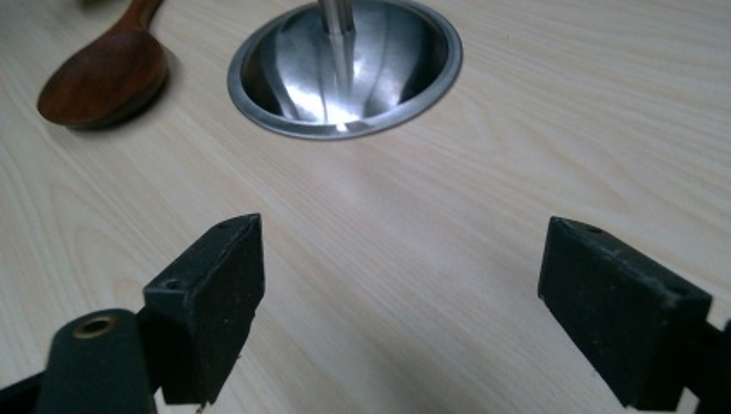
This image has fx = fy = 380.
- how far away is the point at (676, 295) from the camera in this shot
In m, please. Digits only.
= 0.060
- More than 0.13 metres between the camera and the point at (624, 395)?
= No.
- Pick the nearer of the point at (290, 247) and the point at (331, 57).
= point at (290, 247)
